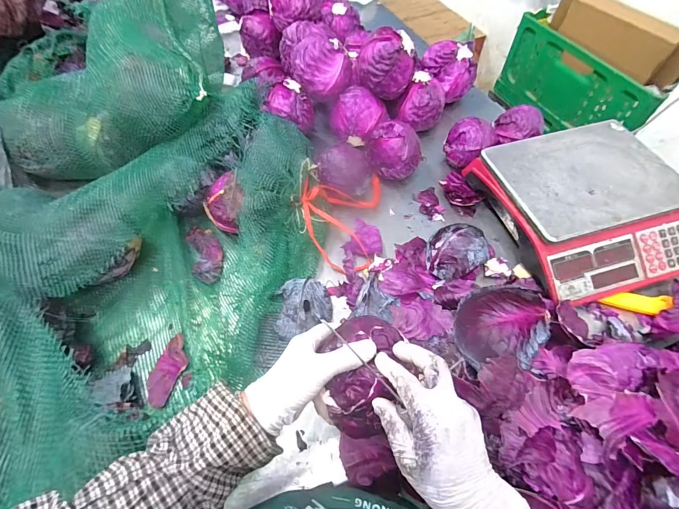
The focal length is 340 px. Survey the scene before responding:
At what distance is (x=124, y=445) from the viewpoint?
0.336 metres

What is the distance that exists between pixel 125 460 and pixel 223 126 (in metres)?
0.552

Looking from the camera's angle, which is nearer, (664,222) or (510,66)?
(664,222)

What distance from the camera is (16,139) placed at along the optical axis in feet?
2.094

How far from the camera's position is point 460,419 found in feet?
0.850

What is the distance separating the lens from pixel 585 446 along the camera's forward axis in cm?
41.4

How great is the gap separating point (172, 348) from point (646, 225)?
79.7cm

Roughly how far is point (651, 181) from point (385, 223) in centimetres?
45.7

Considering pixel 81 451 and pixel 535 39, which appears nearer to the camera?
pixel 81 451

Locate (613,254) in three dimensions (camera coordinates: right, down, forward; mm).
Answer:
(447, 0, 538)

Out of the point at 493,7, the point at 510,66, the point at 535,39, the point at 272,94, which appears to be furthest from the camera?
the point at 493,7

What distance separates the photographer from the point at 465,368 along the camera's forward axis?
1.506 ft

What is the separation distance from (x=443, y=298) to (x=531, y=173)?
0.910 ft

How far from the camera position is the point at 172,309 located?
1.867 ft

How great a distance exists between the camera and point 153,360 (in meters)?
0.527

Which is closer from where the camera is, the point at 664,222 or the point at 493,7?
the point at 664,222

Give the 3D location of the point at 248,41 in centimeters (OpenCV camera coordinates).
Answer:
(-25.2, -58.7, 94.1)

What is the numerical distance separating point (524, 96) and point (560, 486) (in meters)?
1.392

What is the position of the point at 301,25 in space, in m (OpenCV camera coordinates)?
(-0.085, -0.514, 0.765)

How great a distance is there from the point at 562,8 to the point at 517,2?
2.099ft

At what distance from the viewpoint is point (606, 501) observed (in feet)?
1.310

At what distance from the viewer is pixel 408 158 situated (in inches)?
25.64

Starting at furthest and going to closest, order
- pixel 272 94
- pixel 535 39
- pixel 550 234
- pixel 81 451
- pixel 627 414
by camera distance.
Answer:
pixel 535 39 > pixel 272 94 > pixel 550 234 > pixel 627 414 > pixel 81 451
